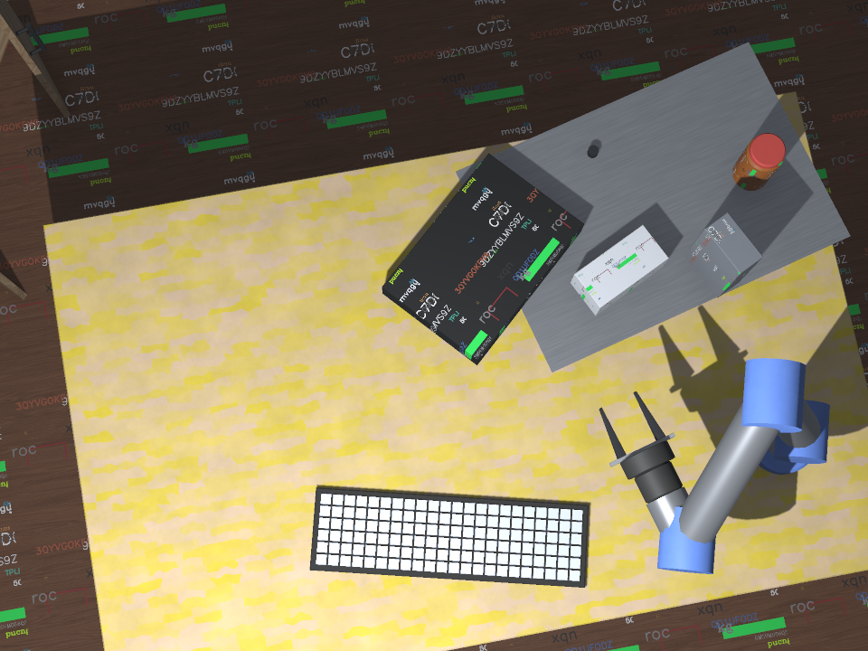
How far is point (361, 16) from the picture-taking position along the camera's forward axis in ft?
11.540

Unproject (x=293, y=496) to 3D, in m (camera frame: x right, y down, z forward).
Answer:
(-0.224, 0.273, 2.431)

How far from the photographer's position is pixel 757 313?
2493 millimetres

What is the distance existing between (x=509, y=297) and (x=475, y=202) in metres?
0.166

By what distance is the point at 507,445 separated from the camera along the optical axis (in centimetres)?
244.9

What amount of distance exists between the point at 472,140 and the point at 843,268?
88.1cm

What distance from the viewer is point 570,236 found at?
2.459 meters

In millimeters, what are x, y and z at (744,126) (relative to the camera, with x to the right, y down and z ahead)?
(520, -334, 2553)

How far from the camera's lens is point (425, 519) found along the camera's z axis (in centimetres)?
240.9

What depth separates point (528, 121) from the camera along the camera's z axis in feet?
11.395

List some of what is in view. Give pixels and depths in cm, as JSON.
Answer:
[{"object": "box", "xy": [618, 269], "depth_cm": 243.5}]

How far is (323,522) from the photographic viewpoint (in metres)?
2.407

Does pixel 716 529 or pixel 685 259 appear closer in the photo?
pixel 716 529

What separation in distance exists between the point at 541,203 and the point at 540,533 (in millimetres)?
529

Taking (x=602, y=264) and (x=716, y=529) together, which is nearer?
(x=716, y=529)

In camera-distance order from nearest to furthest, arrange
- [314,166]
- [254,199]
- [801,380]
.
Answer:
[801,380] < [254,199] < [314,166]

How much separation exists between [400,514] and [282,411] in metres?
0.254

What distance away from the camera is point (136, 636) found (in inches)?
94.00
